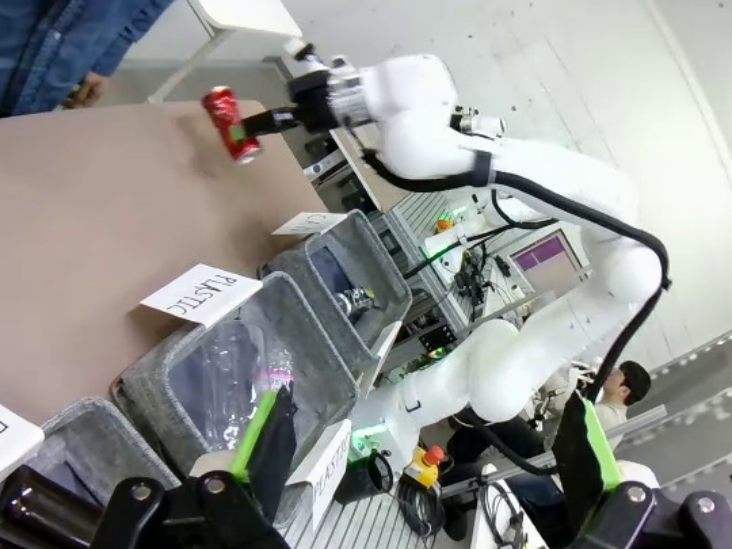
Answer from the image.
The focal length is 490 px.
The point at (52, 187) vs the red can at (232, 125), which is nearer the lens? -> the point at (52, 187)
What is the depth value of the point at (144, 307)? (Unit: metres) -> 0.563 metres
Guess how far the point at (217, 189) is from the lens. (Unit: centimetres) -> 79.4 centimetres
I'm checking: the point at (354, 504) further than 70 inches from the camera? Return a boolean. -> false
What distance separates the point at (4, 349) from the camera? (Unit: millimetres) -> 384 millimetres
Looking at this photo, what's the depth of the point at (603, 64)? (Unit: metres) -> 2.810 metres
